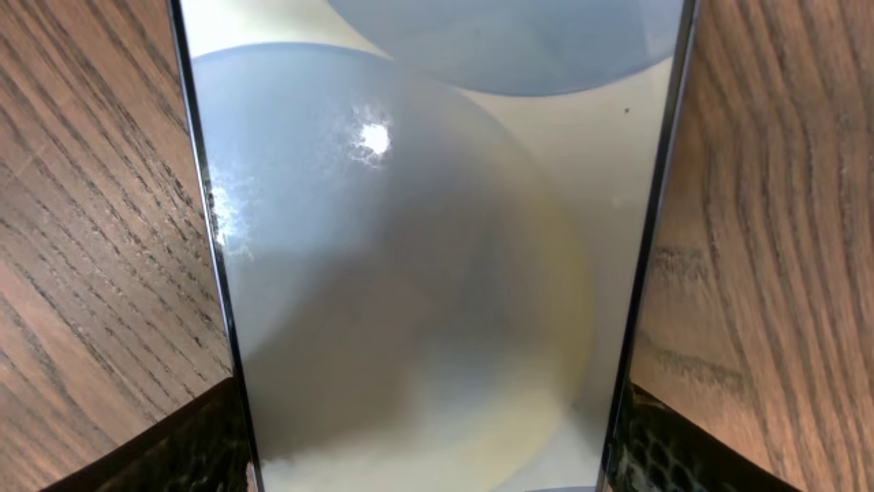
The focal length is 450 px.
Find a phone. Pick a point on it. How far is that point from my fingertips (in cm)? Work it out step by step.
Where the fingertips would meet: pixel (434, 404), depth ~ 9.5 cm
Phone: pixel (432, 137), depth ~ 6.9 cm
Ahead = object depth - fingertip depth = 6.9 - 9.5 = -2.6 cm
Right of the fingertips ~ 0.0 cm
Down from the fingertips ~ -5.1 cm
Total distance = sqrt(ahead**2 + right**2 + down**2) = sqrt((-2.6)**2 + 0.0**2 + (-5.1)**2) = 5.7 cm
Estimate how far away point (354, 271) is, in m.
0.077
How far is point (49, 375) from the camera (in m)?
0.097
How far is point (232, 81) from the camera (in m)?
0.068
